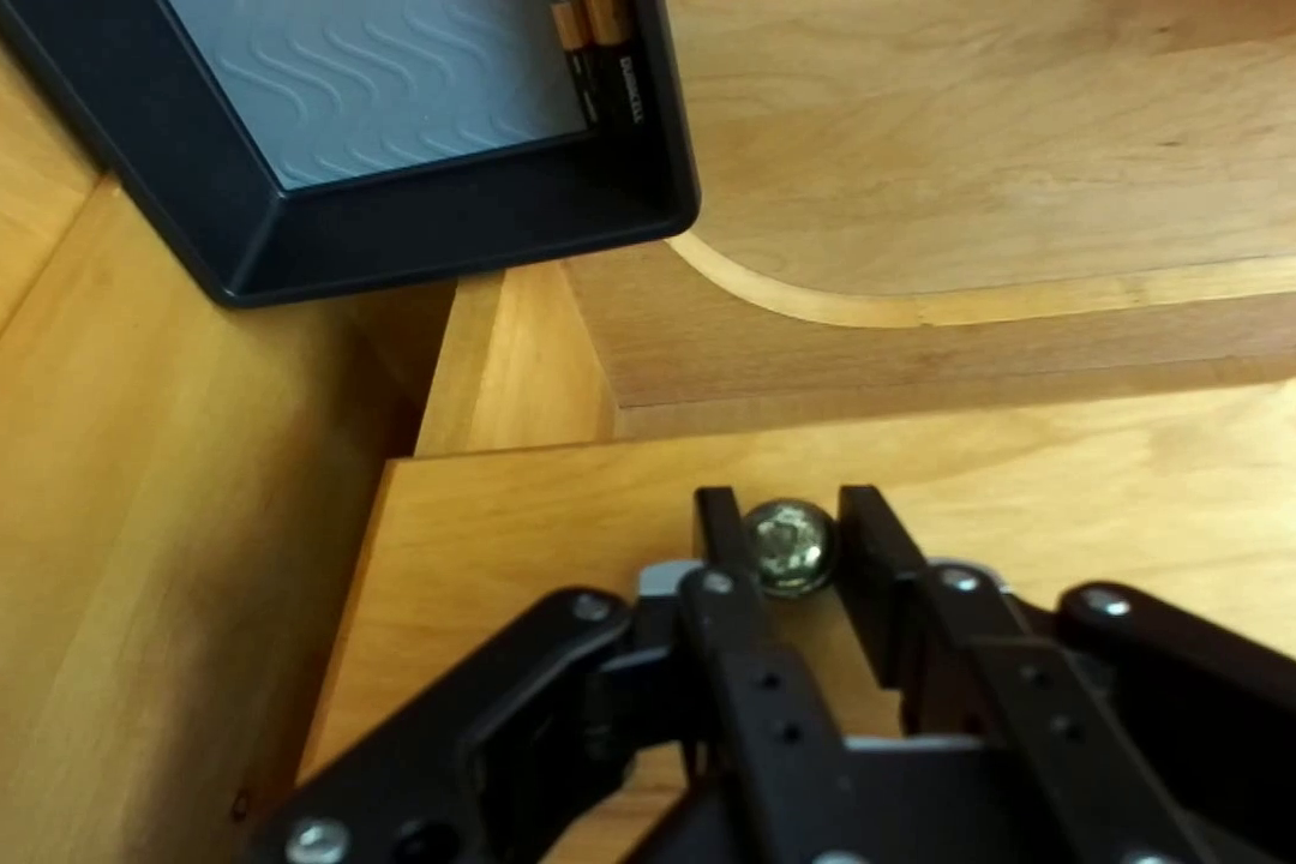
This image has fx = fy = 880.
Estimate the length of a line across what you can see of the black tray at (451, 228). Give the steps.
Actual span: about 17.8 cm
Edges: (91, 154), (693, 154)
Apparent span = 693 - 91 = 602 px
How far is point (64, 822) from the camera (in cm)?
23.6
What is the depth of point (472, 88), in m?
0.288
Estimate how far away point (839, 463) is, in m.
0.192
